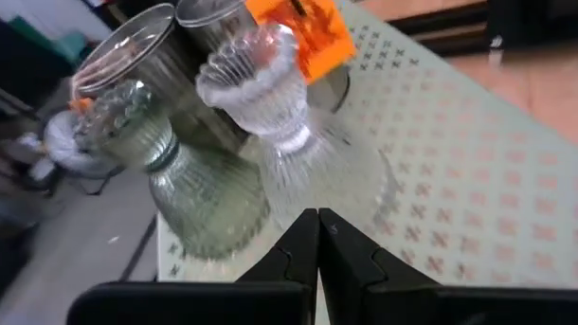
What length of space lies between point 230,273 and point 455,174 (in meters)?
0.124

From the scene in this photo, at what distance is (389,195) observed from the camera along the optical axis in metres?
0.151

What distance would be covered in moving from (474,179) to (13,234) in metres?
3.100

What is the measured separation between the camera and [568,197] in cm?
11.7

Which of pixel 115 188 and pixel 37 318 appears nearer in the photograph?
pixel 37 318

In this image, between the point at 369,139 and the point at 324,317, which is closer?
the point at 324,317

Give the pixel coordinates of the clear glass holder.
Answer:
(269, 84)

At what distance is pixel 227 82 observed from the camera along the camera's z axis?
0.121 metres

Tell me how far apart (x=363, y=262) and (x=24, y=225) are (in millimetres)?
3116

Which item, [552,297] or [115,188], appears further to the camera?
[115,188]

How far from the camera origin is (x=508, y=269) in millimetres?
112

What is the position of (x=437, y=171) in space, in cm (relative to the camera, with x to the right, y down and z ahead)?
(7.1, 0.4, 14.7)

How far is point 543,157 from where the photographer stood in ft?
0.421

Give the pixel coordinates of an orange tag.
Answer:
(298, 29)

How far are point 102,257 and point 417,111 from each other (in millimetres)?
2078

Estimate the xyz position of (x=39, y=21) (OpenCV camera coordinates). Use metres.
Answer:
(-2.856, -1.613, 3.488)

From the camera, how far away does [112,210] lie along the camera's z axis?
201.4 centimetres

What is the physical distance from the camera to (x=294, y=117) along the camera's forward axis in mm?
127

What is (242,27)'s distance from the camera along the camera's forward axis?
14.8 cm
